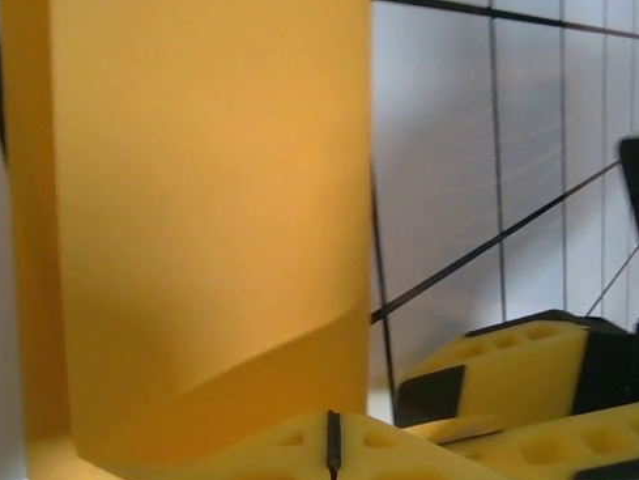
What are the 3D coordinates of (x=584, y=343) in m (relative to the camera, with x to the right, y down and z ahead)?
(0.083, 0.032, 0.158)

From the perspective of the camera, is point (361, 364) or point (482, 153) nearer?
point (361, 364)

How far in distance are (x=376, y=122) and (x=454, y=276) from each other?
0.08 m

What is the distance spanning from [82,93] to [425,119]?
126mm

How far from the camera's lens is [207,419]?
4.57 inches

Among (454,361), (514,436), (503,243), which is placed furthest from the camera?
(503,243)

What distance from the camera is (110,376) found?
98 mm

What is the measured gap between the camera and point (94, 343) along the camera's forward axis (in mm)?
95

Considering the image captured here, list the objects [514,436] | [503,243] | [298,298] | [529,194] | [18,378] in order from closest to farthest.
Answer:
[18,378] → [514,436] → [298,298] → [503,243] → [529,194]

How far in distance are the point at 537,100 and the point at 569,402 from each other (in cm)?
17.1

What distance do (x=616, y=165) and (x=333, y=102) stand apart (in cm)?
36.7

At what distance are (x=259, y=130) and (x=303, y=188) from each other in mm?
21

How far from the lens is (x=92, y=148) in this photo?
0.305 feet

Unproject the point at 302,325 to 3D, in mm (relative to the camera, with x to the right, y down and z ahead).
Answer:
(-5, 23, 139)

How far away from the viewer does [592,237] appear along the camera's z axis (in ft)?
1.24

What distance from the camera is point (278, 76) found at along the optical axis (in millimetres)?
128

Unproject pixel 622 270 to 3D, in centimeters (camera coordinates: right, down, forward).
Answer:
(27.9, 2.8, 46.7)

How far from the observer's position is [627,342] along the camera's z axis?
15.9 centimetres

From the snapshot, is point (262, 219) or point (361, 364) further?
point (361, 364)

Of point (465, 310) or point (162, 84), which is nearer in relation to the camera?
point (162, 84)

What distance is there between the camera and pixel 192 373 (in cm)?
11.2

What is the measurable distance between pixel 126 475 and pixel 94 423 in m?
0.01

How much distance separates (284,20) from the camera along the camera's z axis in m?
0.13
